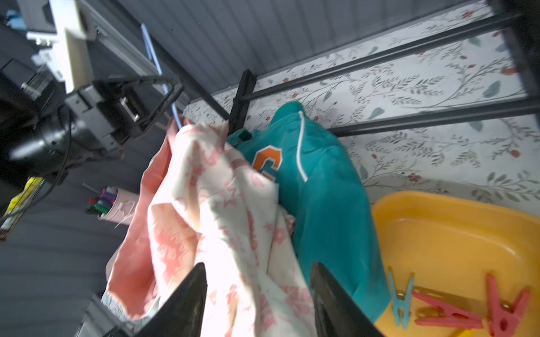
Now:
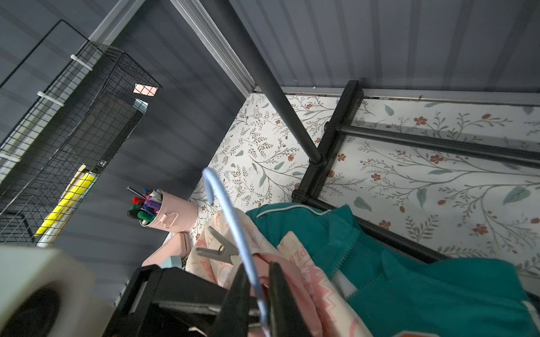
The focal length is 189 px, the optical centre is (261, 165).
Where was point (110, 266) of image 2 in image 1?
[71, 279]
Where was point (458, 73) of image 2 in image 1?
[297, 50]
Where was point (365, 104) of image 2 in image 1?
[258, 83]
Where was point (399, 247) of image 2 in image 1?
hidden
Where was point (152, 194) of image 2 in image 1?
[107, 189]
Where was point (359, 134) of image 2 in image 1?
[253, 96]
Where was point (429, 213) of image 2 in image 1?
hidden
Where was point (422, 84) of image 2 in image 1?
[286, 63]
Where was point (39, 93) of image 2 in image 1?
out of view
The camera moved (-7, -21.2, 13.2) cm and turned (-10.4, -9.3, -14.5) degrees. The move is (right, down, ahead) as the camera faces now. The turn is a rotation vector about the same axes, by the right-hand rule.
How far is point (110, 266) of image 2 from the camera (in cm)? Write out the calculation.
Match in image 1: (71, 279)
Lens distortion: small, but non-square pixels can throw off triangulation
Estimated depth ≈ 55.1 cm
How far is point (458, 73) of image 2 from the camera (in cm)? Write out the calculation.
Match in image 1: (297, 50)
Lens distortion: small, but non-square pixels can throw off triangulation
Estimated depth ≈ 33.3 cm
